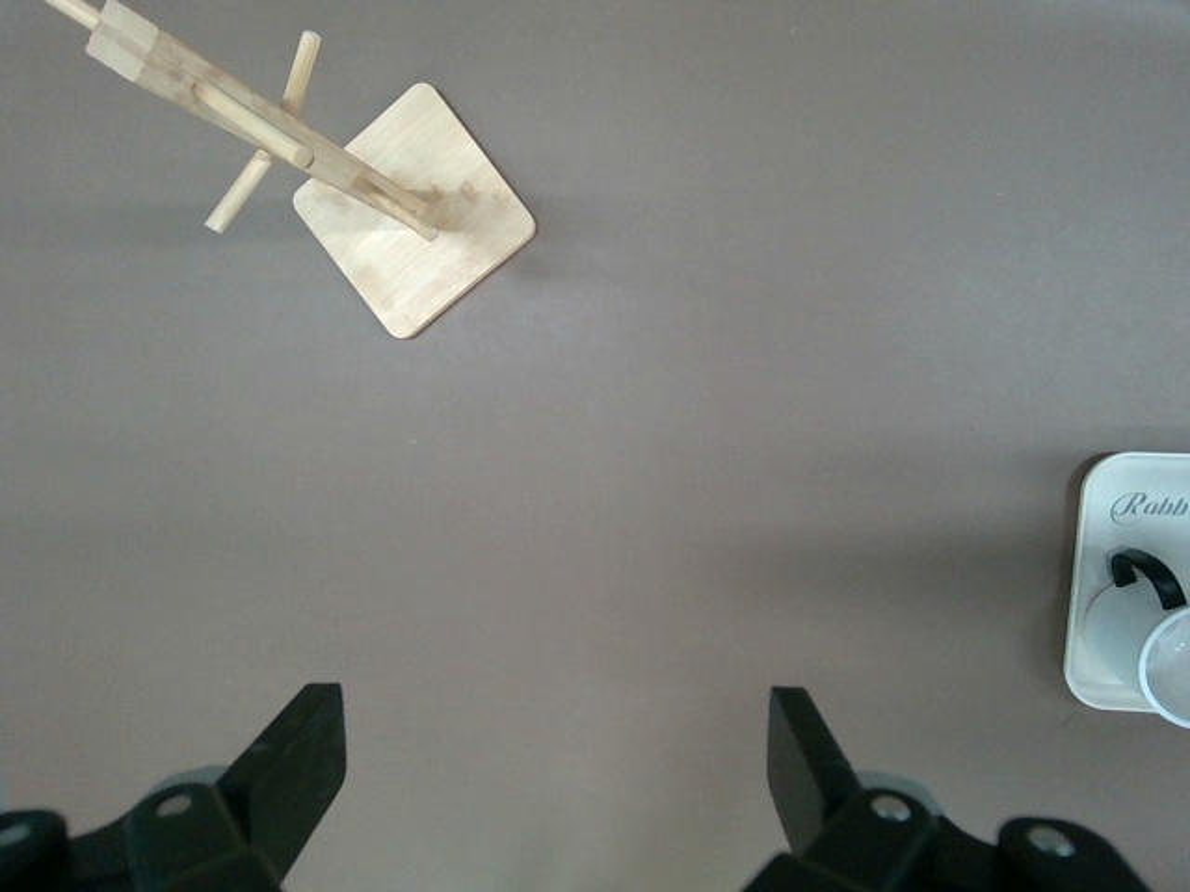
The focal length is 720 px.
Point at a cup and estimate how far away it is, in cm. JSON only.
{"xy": [1138, 623], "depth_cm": 54.4}
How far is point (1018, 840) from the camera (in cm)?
9.6
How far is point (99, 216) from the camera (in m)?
0.66
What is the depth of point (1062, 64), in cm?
56.4
